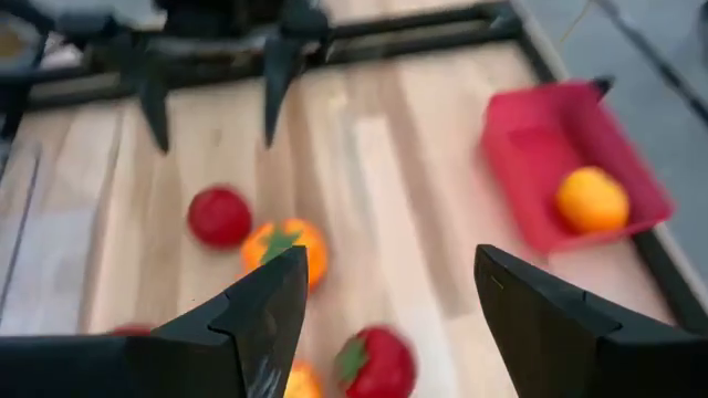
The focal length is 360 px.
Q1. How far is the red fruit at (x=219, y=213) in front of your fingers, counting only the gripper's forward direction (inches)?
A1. about 9.3in

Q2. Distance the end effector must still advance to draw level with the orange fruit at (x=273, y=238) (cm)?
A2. about 20.9cm

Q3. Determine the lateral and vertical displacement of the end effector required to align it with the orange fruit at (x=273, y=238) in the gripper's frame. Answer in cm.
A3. left 9.2cm and down 9.3cm

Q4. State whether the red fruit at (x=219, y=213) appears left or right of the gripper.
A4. left

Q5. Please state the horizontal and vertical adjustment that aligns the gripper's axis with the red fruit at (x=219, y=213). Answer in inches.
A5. left 6.0in and down 3.1in

